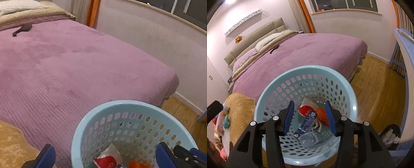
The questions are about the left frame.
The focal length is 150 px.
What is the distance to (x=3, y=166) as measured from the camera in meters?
0.140

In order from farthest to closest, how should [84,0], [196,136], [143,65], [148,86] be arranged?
[84,0] → [196,136] → [143,65] → [148,86]

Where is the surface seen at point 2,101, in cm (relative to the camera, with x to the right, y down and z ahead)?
(-37.9, 5.0, 47.1)

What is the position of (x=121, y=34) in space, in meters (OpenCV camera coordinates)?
(0.240, -0.694, 2.022)

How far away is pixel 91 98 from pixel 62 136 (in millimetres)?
210

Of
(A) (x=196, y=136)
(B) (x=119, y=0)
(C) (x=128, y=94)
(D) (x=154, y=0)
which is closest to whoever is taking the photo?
(C) (x=128, y=94)

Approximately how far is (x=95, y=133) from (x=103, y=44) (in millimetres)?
908

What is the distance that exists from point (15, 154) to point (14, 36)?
3.737 feet

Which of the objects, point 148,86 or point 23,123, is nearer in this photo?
point 23,123

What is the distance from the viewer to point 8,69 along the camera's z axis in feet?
2.095

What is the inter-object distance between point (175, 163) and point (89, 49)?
3.169ft

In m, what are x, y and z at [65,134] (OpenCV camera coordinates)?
(-0.115, 0.151, 0.424)

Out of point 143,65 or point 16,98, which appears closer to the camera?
point 16,98

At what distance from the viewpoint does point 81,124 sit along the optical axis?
0.845 ft

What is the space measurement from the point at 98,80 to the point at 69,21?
1195mm

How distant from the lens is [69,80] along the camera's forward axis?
0.656 meters

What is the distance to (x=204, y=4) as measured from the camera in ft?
4.119

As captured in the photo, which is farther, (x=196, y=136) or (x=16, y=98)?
(x=196, y=136)

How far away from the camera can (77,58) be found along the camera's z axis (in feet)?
2.761

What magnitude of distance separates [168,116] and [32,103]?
444 millimetres

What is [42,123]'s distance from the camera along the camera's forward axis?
0.439 metres

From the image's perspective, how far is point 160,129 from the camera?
0.346 metres

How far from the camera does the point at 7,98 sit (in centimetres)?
48.8
